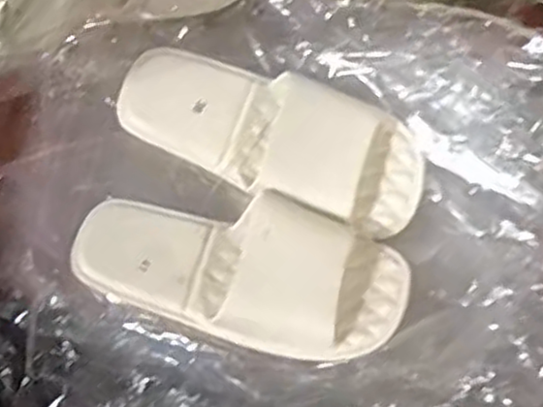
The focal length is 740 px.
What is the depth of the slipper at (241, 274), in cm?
52.0
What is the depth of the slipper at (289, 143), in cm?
55.6
